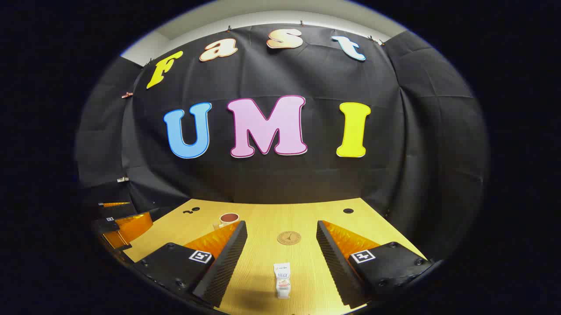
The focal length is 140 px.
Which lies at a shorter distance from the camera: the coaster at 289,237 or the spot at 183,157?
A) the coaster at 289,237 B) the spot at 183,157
A) the coaster at 289,237
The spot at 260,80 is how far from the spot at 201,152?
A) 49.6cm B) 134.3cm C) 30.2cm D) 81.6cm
A) 49.6cm
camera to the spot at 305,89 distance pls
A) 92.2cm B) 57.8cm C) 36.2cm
B) 57.8cm
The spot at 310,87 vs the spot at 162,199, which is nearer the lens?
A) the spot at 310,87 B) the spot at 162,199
A) the spot at 310,87
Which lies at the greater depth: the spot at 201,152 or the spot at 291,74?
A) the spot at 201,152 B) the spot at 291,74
A) the spot at 201,152
